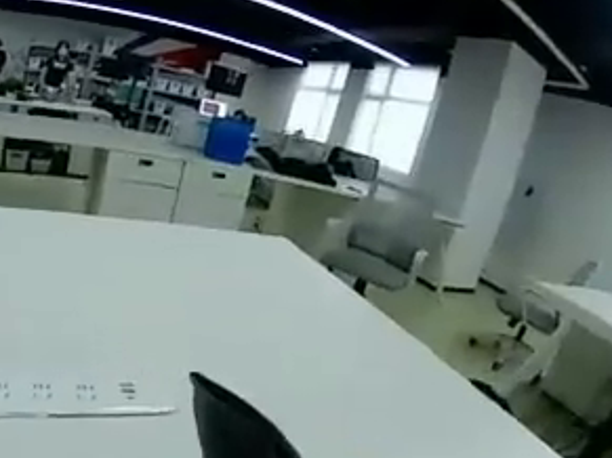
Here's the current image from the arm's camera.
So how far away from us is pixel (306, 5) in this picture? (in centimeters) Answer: 513.9 cm.
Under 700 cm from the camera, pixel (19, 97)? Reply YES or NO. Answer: YES.
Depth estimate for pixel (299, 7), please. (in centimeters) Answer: 511.1 cm.
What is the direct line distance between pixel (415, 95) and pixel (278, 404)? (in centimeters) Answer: 593.0 cm.
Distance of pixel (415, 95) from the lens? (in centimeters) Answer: 579.0 cm.
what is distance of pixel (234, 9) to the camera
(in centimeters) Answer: 596.1 cm.
